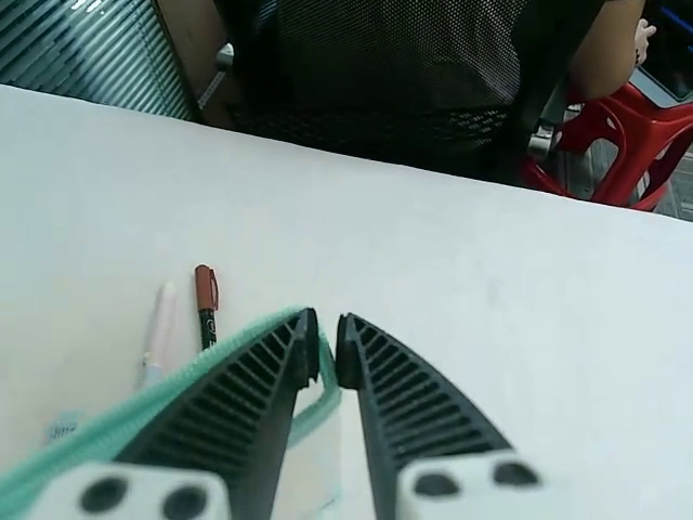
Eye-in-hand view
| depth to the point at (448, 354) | 38 centimeters |
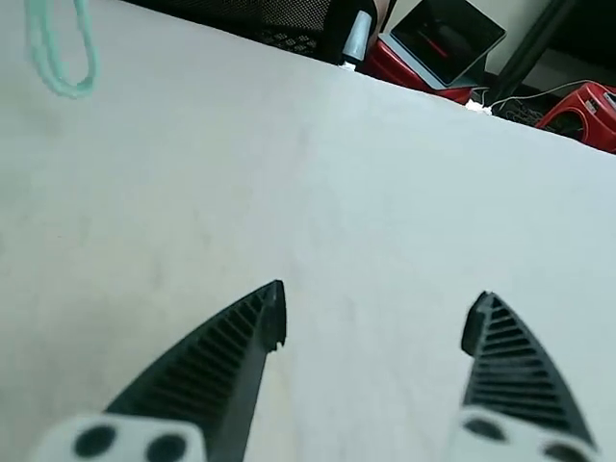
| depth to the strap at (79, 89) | 34 centimeters |
